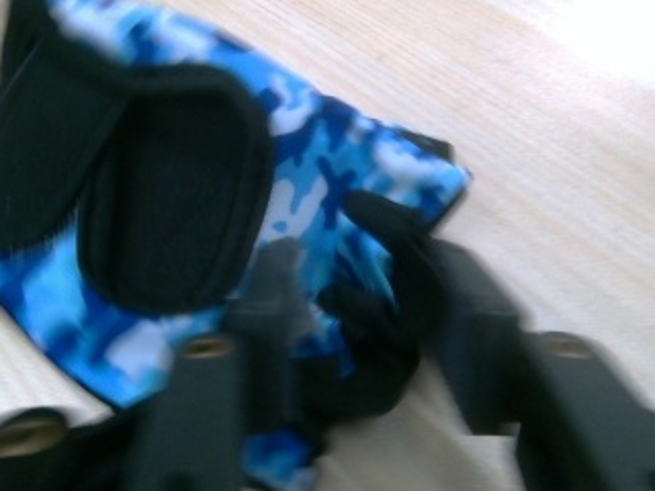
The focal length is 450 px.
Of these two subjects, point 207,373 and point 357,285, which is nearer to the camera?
point 207,373

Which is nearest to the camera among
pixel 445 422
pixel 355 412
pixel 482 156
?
pixel 355 412

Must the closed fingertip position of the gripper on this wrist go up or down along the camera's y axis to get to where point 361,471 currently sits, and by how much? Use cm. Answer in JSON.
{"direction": "down", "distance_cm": 4.5}

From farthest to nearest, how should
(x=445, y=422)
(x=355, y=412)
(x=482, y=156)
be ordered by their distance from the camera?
1. (x=482, y=156)
2. (x=445, y=422)
3. (x=355, y=412)

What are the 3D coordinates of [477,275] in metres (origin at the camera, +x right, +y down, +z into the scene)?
(0.026, 0.005, 0.076)

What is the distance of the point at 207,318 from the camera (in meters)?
0.09

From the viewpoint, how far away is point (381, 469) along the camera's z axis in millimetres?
101

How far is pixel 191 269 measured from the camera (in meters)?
0.09

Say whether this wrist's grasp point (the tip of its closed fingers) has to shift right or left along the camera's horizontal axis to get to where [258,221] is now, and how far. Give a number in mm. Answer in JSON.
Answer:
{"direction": "left", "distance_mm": 20}

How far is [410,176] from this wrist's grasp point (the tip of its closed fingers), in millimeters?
31

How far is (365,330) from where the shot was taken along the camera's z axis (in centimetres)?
8.6

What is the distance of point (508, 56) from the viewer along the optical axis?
143 millimetres

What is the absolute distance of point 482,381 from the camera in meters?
0.07

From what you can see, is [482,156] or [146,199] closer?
[146,199]

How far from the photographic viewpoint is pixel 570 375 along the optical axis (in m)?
0.06

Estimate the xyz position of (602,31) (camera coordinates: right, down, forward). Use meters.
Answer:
(0.089, -0.069, 0.145)

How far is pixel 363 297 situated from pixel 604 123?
0.10 m

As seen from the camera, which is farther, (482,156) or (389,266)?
(482,156)

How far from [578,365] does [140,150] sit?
90mm

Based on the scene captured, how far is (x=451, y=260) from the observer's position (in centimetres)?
8.1

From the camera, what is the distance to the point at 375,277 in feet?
0.30

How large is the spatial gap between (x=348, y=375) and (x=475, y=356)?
1.03 inches

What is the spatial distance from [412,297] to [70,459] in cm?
5.9

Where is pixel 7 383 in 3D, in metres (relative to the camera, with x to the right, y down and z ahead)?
(-0.083, 0.036, 0.112)

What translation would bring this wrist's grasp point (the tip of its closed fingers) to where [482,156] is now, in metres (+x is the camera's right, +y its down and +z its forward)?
(0.039, -0.032, 0.018)

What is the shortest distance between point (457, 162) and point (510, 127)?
0.067 ft
